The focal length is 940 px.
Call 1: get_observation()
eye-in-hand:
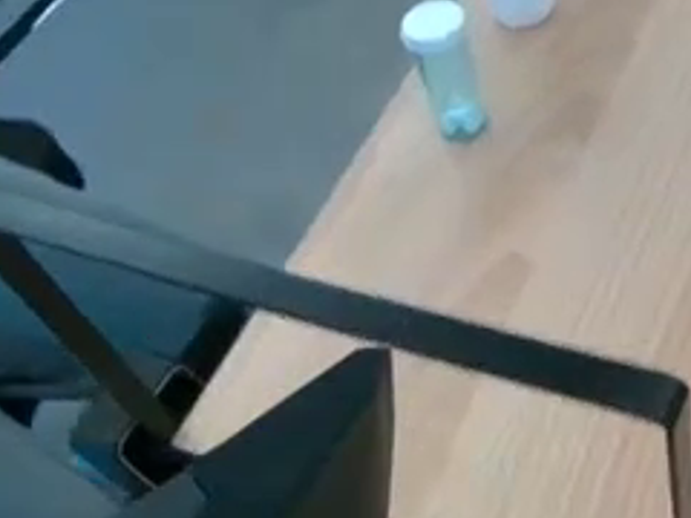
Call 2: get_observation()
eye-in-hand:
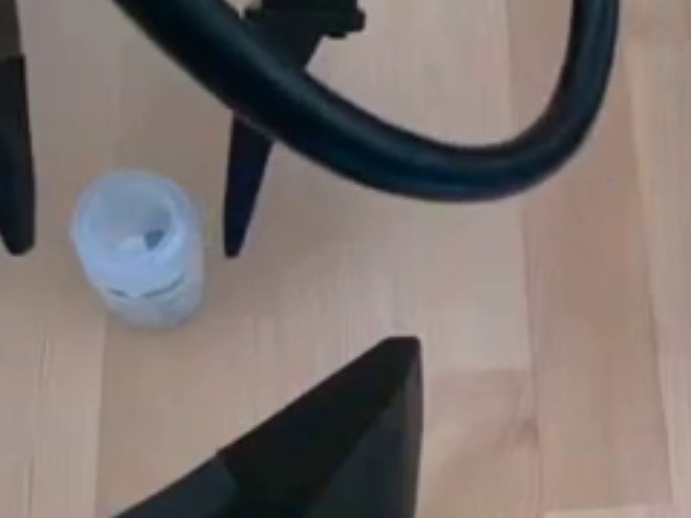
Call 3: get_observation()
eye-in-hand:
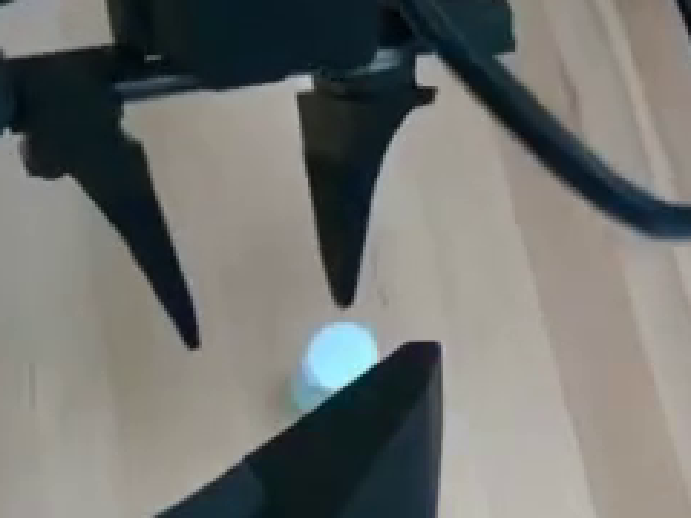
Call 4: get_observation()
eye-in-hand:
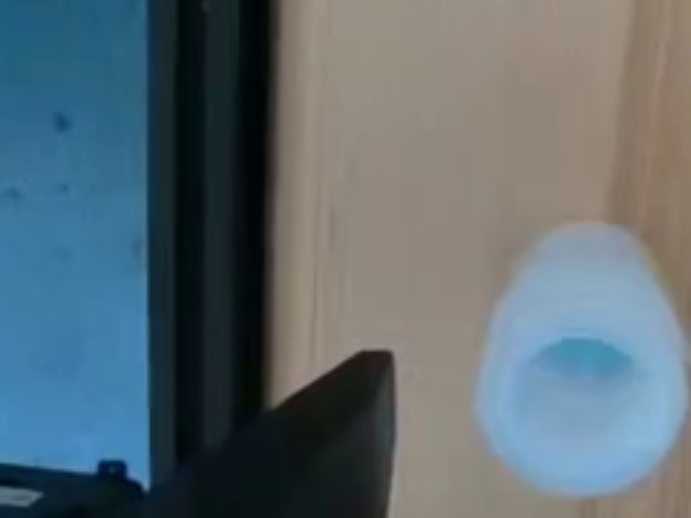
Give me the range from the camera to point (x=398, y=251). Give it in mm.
195 mm
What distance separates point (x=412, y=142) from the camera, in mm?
189 mm
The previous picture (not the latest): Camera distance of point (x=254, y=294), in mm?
405 mm
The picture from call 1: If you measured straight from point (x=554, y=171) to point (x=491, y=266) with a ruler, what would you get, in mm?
55 mm
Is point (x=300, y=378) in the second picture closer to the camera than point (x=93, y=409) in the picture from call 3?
Yes
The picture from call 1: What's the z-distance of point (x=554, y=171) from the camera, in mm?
393 mm
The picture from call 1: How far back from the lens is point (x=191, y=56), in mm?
2154 mm
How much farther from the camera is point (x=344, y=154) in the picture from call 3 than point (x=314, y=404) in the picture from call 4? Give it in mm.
214 mm
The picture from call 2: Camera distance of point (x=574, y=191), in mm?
345 mm
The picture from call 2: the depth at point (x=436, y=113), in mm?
349 mm
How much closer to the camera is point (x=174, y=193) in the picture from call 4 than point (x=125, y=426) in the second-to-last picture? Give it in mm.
177 mm
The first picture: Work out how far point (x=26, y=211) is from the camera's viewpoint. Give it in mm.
265 mm
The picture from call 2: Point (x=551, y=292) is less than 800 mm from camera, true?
Yes
